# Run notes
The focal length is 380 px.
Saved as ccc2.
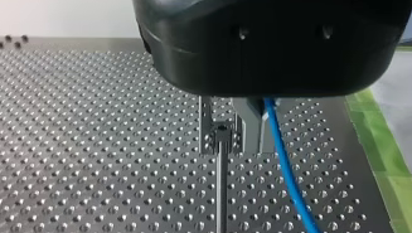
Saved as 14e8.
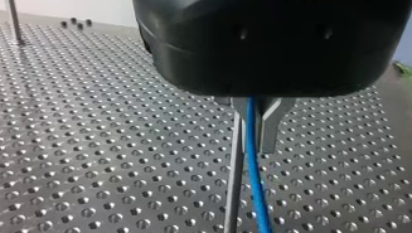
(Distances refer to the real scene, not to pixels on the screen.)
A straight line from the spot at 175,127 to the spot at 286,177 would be 4.9 inches long.
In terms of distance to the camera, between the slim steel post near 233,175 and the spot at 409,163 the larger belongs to the spot at 409,163.
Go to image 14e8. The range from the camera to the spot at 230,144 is 14.2 inches.
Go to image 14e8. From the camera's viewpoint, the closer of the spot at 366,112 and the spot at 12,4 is the spot at 366,112.
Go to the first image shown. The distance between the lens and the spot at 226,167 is 10.8 inches.
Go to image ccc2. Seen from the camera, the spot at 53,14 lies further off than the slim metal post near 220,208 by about 34.1 inches.
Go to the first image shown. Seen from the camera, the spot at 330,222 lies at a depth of 13.4 inches.
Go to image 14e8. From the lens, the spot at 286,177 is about 12.4 inches away.
